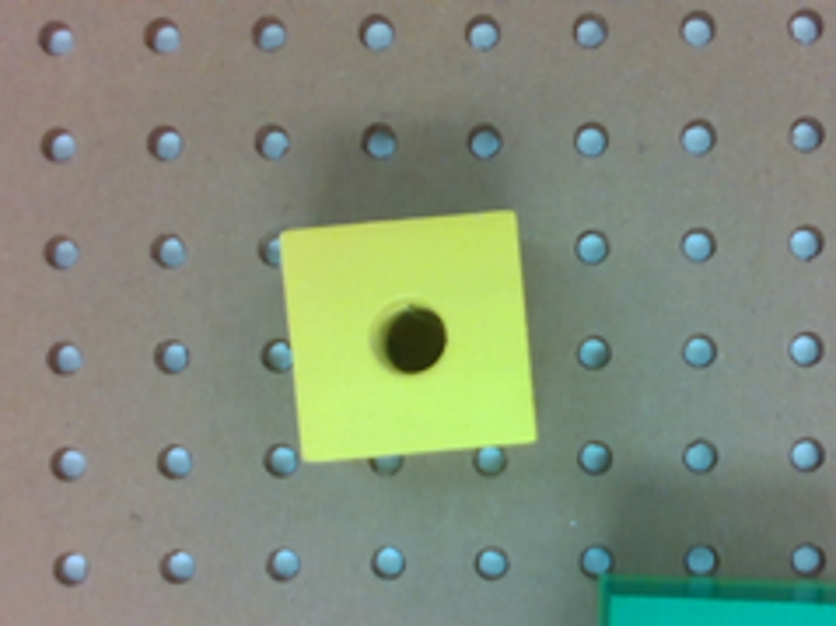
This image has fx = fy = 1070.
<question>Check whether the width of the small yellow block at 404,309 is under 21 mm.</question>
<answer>No.</answer>
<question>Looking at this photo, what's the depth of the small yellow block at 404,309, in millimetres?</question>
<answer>Roughly 237 mm.</answer>
